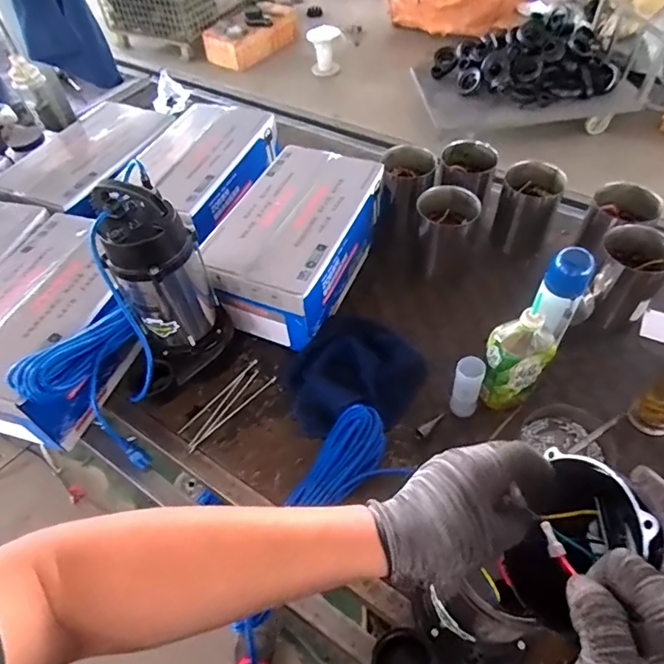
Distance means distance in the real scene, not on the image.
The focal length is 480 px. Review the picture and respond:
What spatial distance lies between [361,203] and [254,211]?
21.0 cm

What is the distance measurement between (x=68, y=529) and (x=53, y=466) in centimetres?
153.2

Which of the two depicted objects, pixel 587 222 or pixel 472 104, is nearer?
pixel 587 222

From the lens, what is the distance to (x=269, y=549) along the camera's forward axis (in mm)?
340

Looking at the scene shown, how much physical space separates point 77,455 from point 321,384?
45.77 inches

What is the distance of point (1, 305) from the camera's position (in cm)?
81.9

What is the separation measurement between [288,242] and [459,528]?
621mm

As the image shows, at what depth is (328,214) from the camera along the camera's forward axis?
915 millimetres

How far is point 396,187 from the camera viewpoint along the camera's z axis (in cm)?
105.3

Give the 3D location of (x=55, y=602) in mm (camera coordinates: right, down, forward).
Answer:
(-174, 170, 302)

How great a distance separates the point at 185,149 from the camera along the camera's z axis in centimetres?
109.3

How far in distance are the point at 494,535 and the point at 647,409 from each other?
56.8 centimetres

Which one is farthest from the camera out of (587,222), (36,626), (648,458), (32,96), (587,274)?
(32,96)

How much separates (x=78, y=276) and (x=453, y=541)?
757 millimetres

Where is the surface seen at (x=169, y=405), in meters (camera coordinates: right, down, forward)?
(-0.286, 0.130, 0.848)

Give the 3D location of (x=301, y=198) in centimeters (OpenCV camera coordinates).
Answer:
(-6.0, -26.2, 94.6)

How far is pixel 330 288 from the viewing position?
890 millimetres

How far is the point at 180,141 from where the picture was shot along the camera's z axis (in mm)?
1107

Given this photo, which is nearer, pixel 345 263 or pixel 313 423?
pixel 313 423

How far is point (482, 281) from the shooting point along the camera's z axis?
3.568ft

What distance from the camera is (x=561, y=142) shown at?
2.438m

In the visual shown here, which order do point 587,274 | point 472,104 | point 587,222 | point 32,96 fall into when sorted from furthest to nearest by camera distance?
point 472,104 → point 32,96 → point 587,222 → point 587,274
